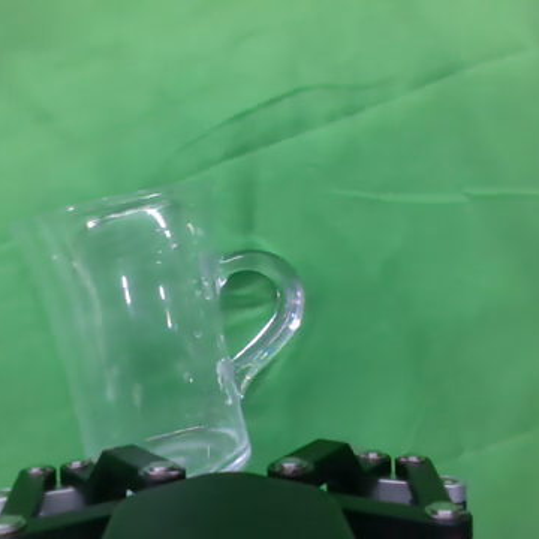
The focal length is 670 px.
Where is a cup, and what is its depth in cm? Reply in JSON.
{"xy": [129, 267], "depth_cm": 34.4}
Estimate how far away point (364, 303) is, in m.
0.337
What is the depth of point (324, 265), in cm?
33.8
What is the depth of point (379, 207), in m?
0.336
